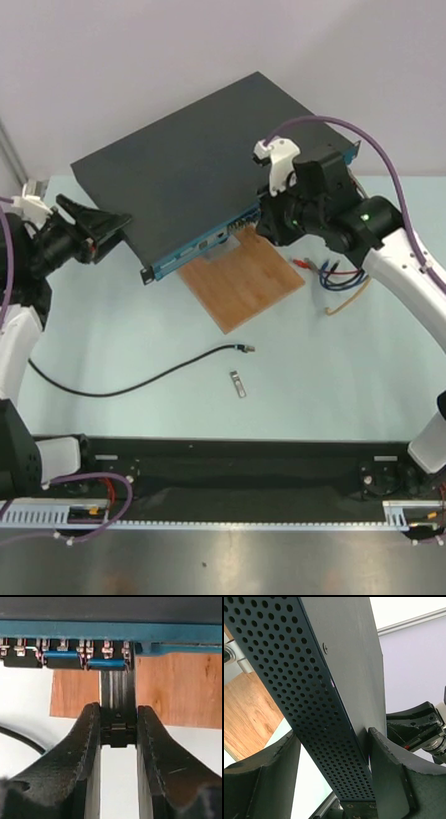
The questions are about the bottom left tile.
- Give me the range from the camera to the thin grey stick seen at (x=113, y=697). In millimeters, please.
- 140 mm
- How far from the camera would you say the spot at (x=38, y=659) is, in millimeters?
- 132 mm
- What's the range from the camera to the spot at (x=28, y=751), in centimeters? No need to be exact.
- 44 cm
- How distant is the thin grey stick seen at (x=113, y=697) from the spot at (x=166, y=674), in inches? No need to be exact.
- 11 in
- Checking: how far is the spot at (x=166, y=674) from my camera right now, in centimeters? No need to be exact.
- 41 cm
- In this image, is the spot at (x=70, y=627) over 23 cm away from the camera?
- No
